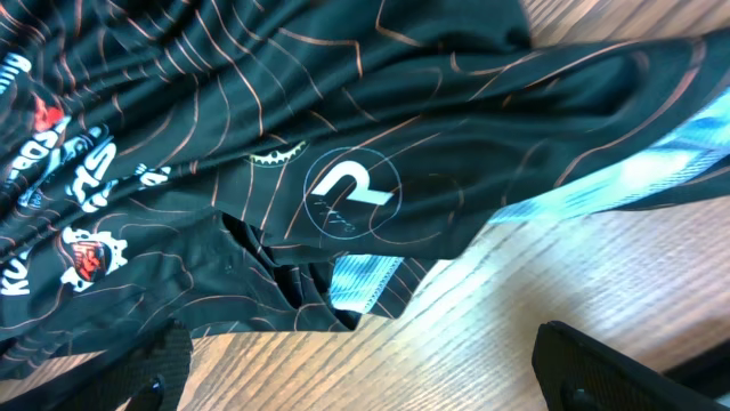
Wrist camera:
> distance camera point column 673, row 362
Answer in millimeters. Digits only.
206
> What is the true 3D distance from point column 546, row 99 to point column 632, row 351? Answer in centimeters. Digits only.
17.2
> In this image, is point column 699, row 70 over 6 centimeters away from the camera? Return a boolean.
True
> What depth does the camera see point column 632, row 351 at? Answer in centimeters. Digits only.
21.9
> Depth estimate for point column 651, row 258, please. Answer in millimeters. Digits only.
195
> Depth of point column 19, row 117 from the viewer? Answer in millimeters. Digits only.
186
